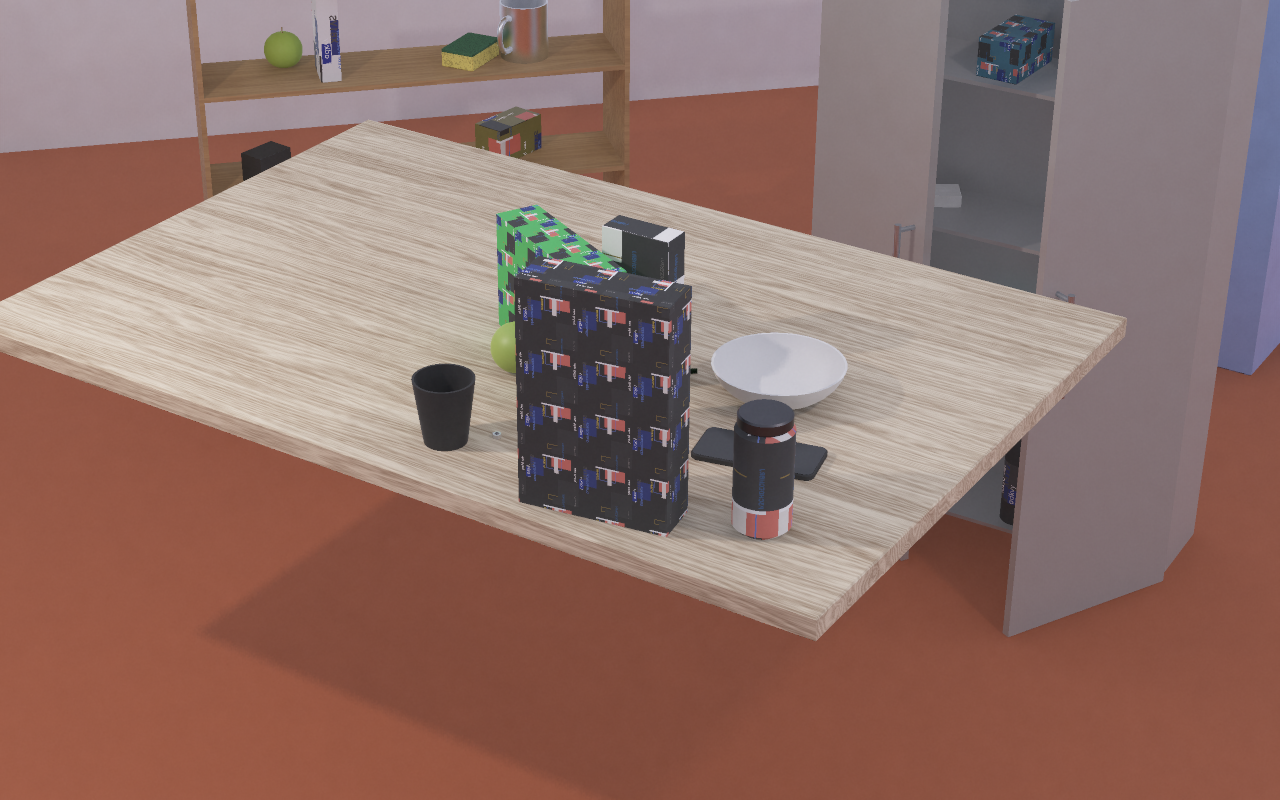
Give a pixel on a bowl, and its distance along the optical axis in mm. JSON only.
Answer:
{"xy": [779, 368], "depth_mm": 2884}

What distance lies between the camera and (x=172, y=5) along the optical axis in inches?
208.22

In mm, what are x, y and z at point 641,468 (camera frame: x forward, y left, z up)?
(2523, -2, -75)

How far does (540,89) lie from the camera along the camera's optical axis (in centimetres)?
560.0

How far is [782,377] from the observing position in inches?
113.14

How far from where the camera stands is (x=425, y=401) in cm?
267.9

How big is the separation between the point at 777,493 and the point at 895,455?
0.821 ft

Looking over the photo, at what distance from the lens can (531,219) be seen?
2914 mm

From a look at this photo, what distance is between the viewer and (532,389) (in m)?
2.537

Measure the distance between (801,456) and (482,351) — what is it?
47.6 cm

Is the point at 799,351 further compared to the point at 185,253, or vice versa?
the point at 185,253

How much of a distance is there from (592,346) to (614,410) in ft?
0.252

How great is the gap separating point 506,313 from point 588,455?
18.82 inches

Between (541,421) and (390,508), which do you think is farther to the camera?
(390,508)

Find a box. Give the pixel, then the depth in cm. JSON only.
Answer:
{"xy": [603, 394], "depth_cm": 250.0}

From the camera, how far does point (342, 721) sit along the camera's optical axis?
344.2cm

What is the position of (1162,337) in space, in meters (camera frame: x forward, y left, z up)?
(3.534, -0.796, 0.095)

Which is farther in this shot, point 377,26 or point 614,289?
point 377,26

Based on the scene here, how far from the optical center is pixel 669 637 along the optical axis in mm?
3641
